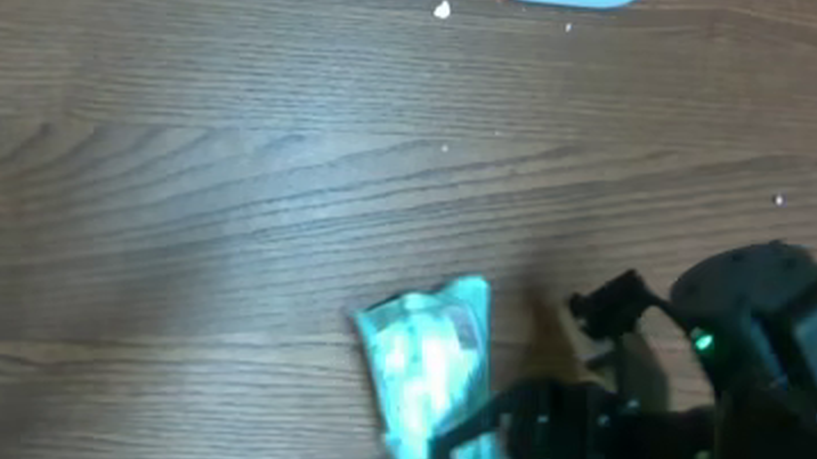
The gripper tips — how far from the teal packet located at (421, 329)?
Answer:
348 millimetres, roughly.
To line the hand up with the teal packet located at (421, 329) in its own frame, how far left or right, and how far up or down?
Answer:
You'd move 60 millimetres right and 213 millimetres down.
